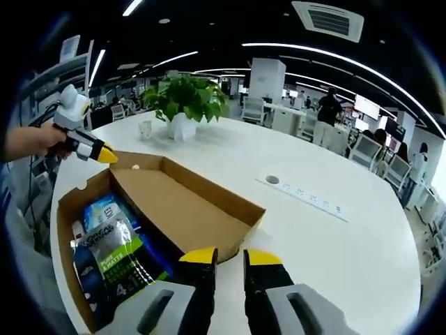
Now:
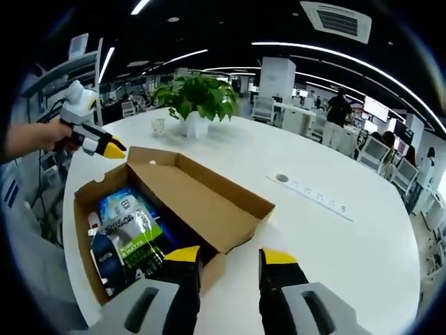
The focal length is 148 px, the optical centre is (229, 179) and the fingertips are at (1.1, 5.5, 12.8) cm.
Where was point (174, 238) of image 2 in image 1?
[154, 251]
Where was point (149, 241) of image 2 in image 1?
[129, 254]
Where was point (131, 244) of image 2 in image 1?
[111, 257]
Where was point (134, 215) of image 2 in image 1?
[114, 225]
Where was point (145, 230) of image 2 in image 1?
[125, 242]
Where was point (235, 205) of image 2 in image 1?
[223, 211]
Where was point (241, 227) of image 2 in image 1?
[229, 235]
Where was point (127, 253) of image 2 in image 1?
[107, 267]
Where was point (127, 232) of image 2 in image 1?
[108, 243]
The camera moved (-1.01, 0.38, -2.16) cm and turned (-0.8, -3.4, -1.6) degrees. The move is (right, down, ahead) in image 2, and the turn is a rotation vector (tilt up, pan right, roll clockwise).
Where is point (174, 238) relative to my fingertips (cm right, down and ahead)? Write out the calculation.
Same point in image 1: (154, 251)
Lens distortion: too large to triangulate
Estimated depth ≈ 17.8 cm
Right of the camera ≈ -7.3 cm
Down from the camera ≈ 7.9 cm
From the fingertips = (right, down, depth) - fingertips = (-7.3, 7.9, 17.8) - (1.1, 5.5, 12.8) = (-8.4, 2.4, 5.0) cm
Would closing now pinch that exact spot? no
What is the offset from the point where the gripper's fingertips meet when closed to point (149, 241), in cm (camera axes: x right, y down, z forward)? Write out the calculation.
Same point in image 1: (129, 254)
Lens distortion: too large to triangulate
Estimated depth ≈ 16.1 cm
Right of the camera ≈ -10.4 cm
Down from the camera ≈ 8.1 cm
From the fingertips = (right, down, depth) - fingertips = (-10.4, 8.1, 16.1) - (1.1, 5.5, 12.8) = (-11.5, 2.6, 3.3) cm
Would closing now pinch that exact spot? no
